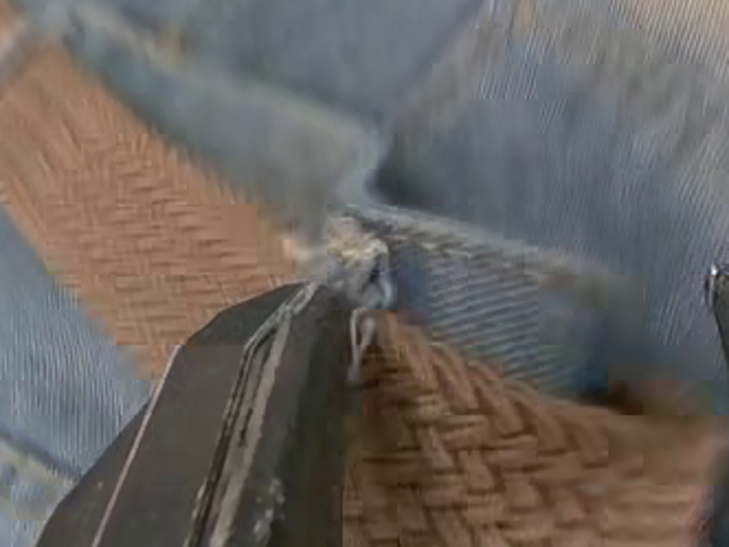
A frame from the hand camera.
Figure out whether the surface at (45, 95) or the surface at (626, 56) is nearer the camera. The surface at (626, 56)
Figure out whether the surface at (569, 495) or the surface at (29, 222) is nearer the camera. The surface at (569, 495)
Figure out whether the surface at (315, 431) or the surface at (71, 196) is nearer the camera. The surface at (315, 431)
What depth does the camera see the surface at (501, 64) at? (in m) 0.141 m
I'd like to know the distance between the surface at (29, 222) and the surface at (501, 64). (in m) 0.082 m
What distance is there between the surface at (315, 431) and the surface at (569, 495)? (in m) 0.032 m
